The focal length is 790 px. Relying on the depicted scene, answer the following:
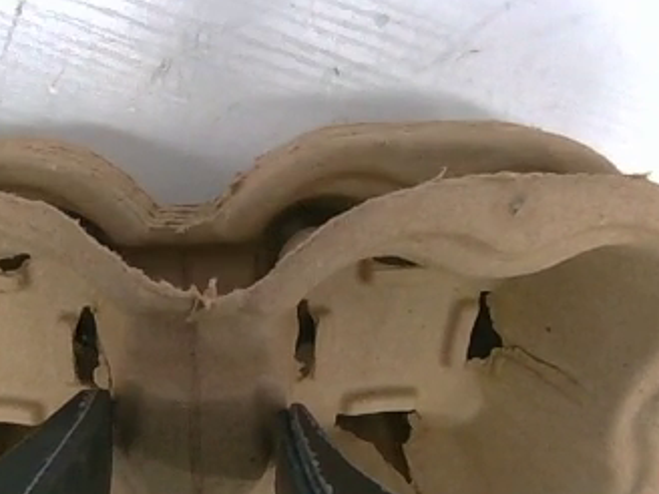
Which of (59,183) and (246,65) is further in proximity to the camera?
(246,65)

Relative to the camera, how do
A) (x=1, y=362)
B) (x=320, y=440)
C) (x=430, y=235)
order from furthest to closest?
(x=1, y=362)
(x=430, y=235)
(x=320, y=440)

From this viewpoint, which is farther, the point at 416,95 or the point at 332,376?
the point at 416,95

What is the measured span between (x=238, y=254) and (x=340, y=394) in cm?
4.1

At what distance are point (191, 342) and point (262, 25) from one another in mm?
114

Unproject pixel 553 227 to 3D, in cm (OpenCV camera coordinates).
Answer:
(3.8, -0.3, 14.3)

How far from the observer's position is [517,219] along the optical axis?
0.141 meters

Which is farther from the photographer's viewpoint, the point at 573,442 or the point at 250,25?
the point at 250,25

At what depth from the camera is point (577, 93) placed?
23.7cm

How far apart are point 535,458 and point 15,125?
0.531ft

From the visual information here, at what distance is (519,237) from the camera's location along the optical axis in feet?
0.466

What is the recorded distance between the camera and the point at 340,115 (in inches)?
9.03

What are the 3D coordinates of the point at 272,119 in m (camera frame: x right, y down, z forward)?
(-0.017, -0.036, 0.227)

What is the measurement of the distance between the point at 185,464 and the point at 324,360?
47mm

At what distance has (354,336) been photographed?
0.182 metres

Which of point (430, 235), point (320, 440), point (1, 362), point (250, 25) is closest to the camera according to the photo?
point (320, 440)

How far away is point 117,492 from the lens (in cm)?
14.5

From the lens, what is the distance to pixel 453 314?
0.186m

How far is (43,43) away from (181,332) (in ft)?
0.384

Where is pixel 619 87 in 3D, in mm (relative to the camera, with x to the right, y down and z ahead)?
(80, -44, 239)

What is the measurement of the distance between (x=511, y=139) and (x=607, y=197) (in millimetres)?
47

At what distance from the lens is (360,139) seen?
0.189 metres

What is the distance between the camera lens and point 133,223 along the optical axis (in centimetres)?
18.5
